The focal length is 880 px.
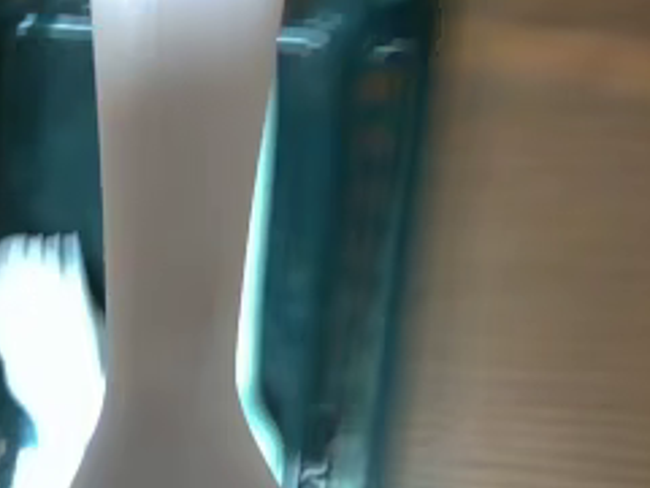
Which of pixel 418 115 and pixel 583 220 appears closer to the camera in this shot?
pixel 418 115

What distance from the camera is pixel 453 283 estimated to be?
27.1 centimetres

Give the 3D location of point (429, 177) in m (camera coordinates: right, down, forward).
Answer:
(0.029, -0.019, 0.267)

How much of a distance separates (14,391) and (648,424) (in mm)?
190

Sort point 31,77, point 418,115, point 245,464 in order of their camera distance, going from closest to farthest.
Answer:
point 245,464 → point 418,115 → point 31,77

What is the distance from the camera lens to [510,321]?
0.273 metres

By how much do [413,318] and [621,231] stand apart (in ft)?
0.207

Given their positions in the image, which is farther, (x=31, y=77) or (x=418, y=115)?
(x=31, y=77)

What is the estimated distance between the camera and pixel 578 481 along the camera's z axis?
0.281 m

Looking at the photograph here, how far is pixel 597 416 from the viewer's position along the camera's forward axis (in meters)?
0.278

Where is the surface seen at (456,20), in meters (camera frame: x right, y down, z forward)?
(0.035, -0.063, 0.261)

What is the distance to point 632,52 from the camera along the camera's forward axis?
0.265m

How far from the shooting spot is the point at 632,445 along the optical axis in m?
0.280

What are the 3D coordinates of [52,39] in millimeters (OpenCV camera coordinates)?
(-80, -60, 251)

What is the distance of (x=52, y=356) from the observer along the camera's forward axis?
0.256 m

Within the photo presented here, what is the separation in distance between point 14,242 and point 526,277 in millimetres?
152

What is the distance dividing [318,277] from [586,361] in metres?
0.083

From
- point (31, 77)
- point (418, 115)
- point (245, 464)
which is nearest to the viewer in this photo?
point (245, 464)

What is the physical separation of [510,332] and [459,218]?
1.47 inches

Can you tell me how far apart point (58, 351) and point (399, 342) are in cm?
10.3

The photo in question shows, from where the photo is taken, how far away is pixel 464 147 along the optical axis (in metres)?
0.266

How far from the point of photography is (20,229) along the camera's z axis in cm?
25.7

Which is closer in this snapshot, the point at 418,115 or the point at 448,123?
the point at 418,115
